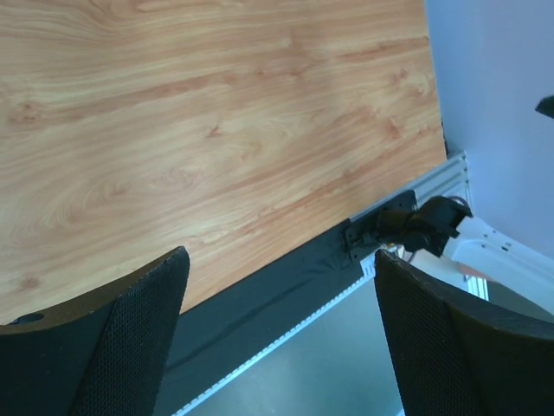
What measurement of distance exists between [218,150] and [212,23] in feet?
0.519

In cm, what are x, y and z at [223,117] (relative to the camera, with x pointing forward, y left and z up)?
(44.4, 7.8, 12.2)

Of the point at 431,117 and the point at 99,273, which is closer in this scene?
the point at 99,273

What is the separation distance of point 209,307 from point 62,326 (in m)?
0.409

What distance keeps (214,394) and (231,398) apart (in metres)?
0.031

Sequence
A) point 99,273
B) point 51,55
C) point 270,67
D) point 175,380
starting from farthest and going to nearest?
point 270,67
point 175,380
point 99,273
point 51,55

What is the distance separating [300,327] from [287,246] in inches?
5.39

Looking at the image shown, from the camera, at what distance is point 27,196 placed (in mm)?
335

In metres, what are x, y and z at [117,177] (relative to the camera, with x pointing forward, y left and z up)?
(0.379, 0.187, 0.038)

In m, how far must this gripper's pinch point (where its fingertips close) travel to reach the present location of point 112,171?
0.303

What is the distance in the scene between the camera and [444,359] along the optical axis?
0.085 metres

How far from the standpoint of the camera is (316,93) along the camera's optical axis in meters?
0.525

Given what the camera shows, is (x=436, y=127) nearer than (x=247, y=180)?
No

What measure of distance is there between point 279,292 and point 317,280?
75 millimetres

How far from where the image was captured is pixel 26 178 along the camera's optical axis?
33.3 centimetres

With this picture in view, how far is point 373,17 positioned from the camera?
58.0cm

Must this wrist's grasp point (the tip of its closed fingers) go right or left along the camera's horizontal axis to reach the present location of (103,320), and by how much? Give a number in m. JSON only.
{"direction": "left", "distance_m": 0.041}

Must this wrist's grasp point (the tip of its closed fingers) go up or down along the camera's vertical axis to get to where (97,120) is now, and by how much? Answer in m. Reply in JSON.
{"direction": "up", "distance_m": 0.118}

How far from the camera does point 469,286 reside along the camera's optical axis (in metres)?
0.808

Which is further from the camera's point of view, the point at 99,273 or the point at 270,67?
the point at 270,67

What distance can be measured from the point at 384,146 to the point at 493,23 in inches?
12.40

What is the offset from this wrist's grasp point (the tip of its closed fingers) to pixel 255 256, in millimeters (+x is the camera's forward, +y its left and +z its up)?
(343, 38, -46)

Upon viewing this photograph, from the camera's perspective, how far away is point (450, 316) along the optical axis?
82 millimetres

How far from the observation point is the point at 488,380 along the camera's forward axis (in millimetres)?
67

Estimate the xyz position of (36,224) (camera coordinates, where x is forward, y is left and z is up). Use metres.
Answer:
(0.342, 0.252, -0.014)

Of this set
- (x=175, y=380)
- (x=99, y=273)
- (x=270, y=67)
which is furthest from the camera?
(x=270, y=67)

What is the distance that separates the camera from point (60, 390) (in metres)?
0.065
